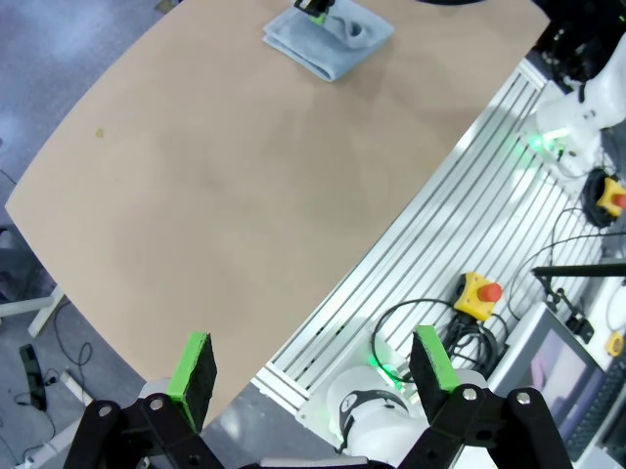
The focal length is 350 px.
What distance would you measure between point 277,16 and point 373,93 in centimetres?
24.4

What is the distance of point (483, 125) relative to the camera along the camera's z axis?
73.8 centimetres

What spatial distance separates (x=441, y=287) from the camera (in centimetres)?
71.2

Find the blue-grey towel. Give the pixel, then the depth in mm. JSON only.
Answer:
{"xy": [328, 40], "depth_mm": 578}

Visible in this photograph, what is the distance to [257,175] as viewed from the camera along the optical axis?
564mm

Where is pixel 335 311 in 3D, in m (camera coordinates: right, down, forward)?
(0.048, 0.138, 0.699)

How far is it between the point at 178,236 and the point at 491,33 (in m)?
0.754

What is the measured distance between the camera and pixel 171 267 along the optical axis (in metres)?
0.549

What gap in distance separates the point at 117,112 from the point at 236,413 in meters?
1.271

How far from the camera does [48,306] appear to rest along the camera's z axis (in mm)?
1312

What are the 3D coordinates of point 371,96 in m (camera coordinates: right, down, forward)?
(0.103, -0.255, 0.582)

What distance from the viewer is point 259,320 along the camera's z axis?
552 millimetres

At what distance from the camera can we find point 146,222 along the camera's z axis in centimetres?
55.0

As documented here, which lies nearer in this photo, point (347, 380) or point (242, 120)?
point (242, 120)

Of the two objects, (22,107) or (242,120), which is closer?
(242,120)

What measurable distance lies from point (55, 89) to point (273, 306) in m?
1.809

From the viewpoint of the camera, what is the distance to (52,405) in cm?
133.2

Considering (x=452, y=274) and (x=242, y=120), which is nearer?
(x=242, y=120)
